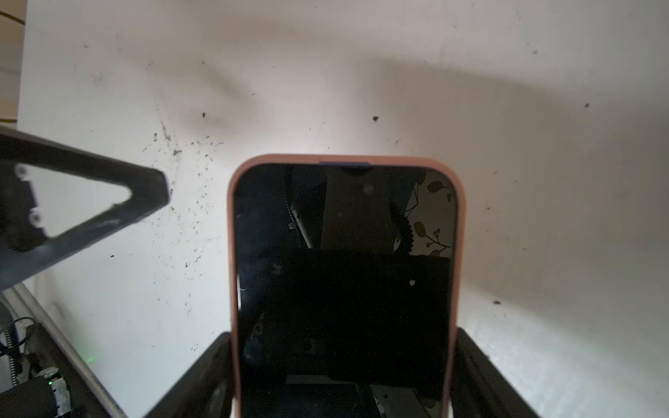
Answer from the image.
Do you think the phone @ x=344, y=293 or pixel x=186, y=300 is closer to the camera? The phone @ x=344, y=293 is the nearer one.
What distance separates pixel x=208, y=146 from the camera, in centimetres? Somewhere near 20.7 centimetres.
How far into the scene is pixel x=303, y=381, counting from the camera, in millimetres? It's about 91 millimetres away.
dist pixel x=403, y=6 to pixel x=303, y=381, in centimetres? About 16.7 centimetres, straight-line.
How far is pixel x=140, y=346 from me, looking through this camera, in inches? It's roughly 10.5 inches from the lens.
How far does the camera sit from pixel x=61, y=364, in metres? It's roughly 0.321 metres from the lens.
